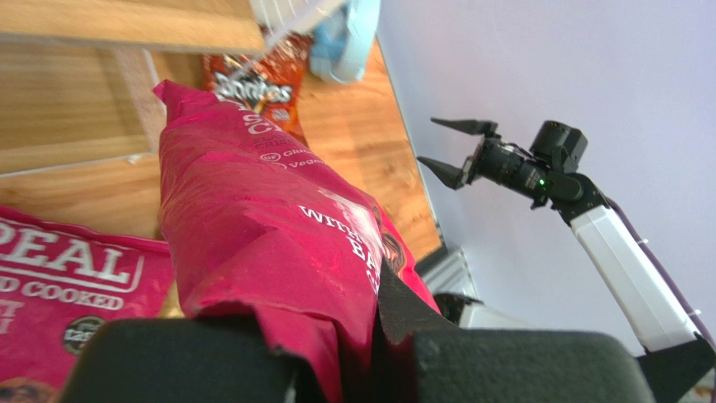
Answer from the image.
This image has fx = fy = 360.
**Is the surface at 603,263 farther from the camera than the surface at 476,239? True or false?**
false

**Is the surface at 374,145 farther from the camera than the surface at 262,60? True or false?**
true

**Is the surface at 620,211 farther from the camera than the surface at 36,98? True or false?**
true

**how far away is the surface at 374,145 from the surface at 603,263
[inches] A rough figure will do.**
18 inches

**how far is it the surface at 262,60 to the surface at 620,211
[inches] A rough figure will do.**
21 inches

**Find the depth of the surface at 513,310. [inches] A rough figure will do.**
34 inches

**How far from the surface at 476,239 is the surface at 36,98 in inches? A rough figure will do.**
33 inches

